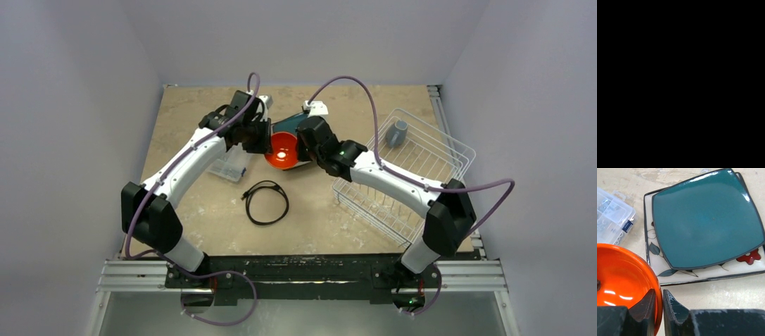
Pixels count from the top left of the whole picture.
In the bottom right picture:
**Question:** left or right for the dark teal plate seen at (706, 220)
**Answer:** right

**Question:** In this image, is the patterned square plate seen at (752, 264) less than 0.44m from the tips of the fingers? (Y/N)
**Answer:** Y

